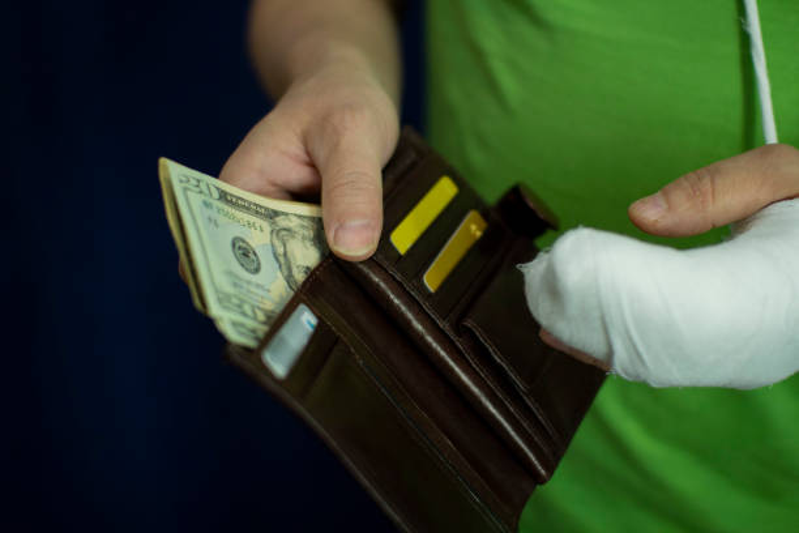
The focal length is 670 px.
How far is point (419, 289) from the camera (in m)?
0.230
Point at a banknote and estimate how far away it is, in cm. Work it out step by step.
Position in the image: (239, 248)
Edges: (166, 158), (283, 305)
Span in pixels = √((283 − 166)² + (305 − 158)²) = 188 px
Real span ≈ 6.7 cm
Depth = focal length × real span / span in pixels = 670 × 6.7 / 188 = 23.9 cm
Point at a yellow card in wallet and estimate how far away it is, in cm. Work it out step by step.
Position in the image: (454, 250)
Edges: (427, 288), (479, 213)
Span in pixels = √((479 − 427)² + (288 − 213)²) = 91 px
Real span ≈ 3.4 cm
Depth = focal length × real span / span in pixels = 670 × 3.4 / 91 = 25.0 cm
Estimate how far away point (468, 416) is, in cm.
23.4
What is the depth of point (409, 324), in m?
0.227
